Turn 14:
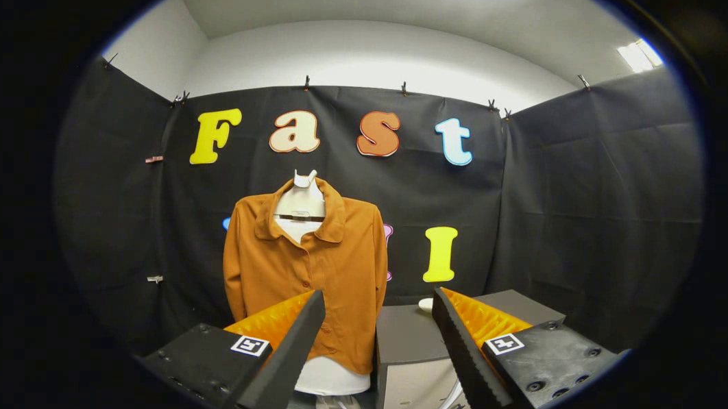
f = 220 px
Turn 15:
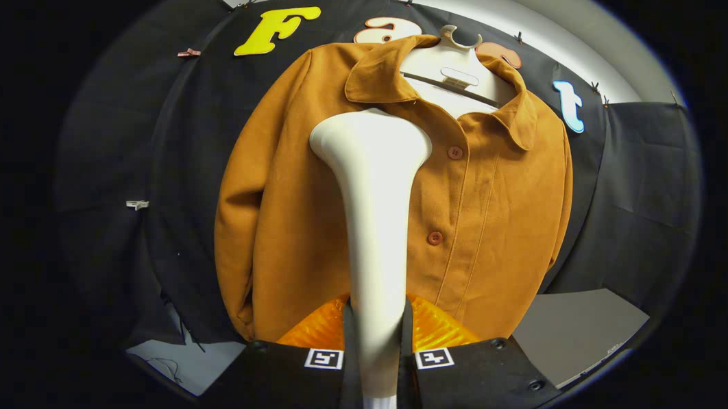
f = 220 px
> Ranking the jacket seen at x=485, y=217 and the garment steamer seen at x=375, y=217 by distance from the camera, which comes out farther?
the jacket
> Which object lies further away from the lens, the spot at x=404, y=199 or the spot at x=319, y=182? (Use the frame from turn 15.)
the spot at x=319, y=182
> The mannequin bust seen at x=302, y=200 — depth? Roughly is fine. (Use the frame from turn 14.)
556 mm
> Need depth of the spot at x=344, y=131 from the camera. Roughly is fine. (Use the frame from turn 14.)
975 mm
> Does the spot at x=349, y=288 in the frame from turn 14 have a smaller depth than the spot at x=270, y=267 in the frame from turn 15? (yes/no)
no
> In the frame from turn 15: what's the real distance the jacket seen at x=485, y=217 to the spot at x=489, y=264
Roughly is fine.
62 mm
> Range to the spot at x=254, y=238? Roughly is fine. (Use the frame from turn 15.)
211 mm
